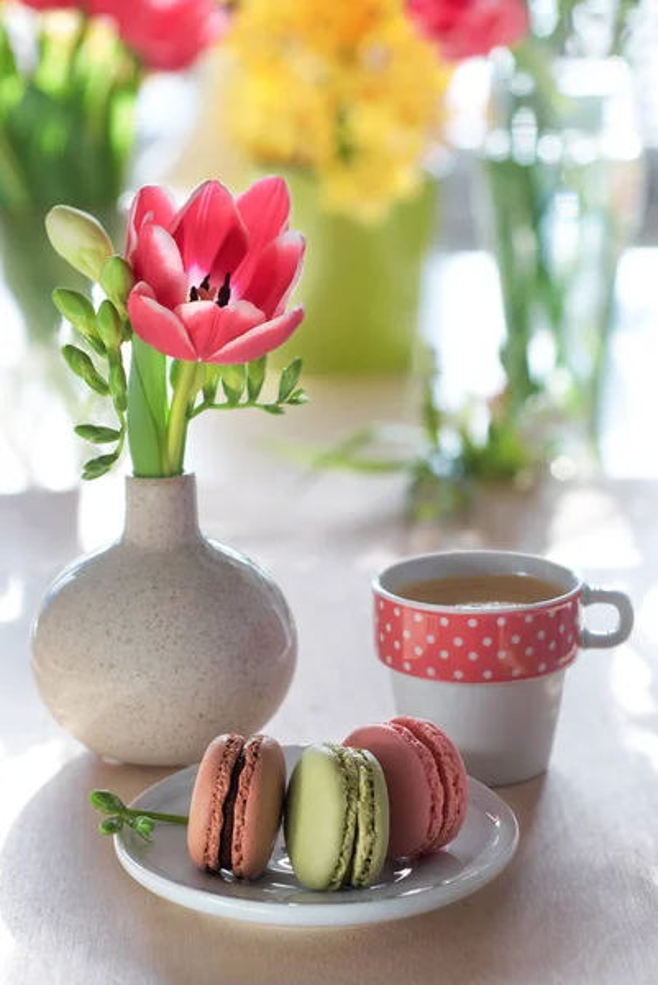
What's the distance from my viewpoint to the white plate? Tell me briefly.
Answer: I'd estimate 75.9 cm.
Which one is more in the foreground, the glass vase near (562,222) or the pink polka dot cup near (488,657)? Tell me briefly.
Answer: The pink polka dot cup is nearer.
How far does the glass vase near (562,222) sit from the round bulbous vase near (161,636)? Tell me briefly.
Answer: About 71.8 cm.
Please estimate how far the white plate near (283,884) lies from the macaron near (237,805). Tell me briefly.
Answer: Roughly 3.0 cm.
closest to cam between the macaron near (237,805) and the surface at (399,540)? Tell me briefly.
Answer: Looks like the macaron near (237,805).
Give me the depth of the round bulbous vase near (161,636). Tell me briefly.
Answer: The round bulbous vase near (161,636) sits about 84.2 cm away.
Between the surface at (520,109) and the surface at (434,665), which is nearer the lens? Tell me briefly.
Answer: Looks like the surface at (434,665).
